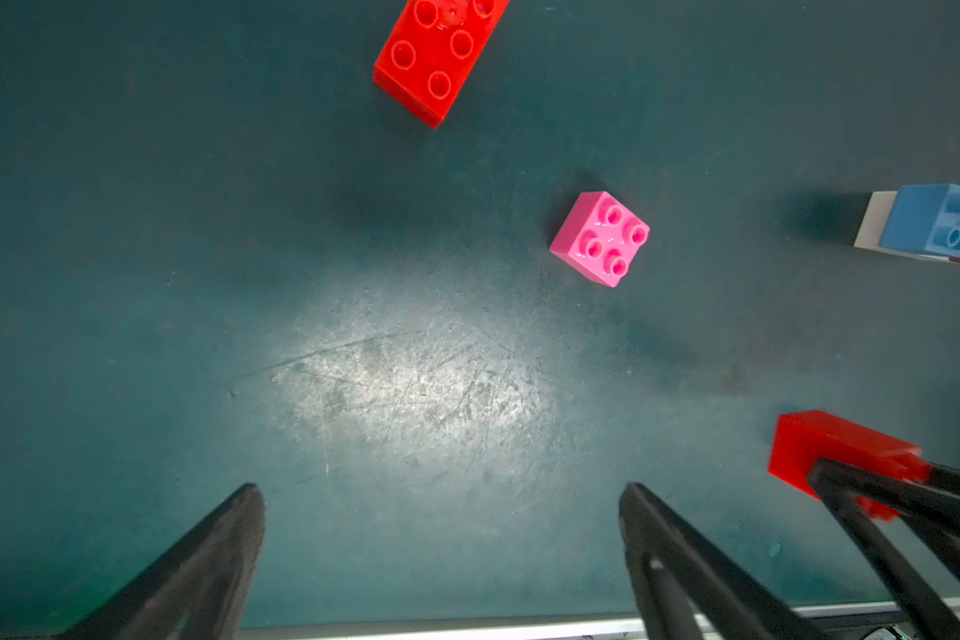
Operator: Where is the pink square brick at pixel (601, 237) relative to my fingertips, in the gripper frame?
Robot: 0.074 meters to the right, 0.040 meters up, 0.100 meters forward
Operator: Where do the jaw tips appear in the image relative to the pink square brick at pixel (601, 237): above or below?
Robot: Below
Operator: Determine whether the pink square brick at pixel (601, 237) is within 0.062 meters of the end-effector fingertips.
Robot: No
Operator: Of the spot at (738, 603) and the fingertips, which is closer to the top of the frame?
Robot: The fingertips
